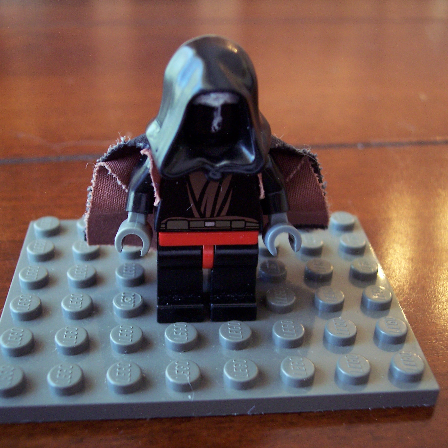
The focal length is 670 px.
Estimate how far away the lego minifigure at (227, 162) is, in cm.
9.9
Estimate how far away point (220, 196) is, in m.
0.090
